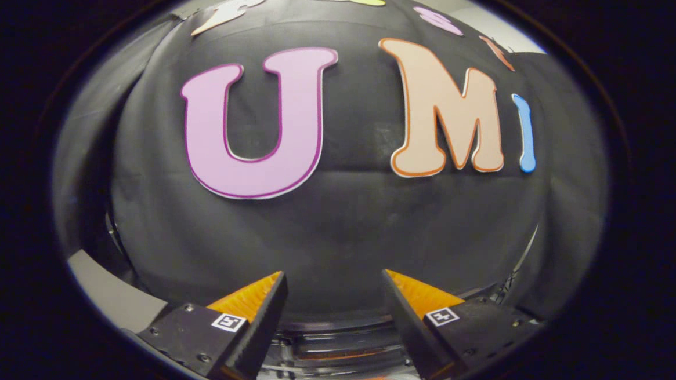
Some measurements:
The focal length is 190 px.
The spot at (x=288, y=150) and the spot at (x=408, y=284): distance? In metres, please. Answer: 0.254 m or so.
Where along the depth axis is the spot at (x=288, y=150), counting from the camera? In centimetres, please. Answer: Around 27.7 cm.
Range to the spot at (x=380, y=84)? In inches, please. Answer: Approximately 10.2 in.
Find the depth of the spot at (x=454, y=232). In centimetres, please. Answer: Estimated at 34.4 cm.
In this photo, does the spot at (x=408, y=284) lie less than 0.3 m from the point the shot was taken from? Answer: Yep
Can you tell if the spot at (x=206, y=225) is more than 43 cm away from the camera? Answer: Nope
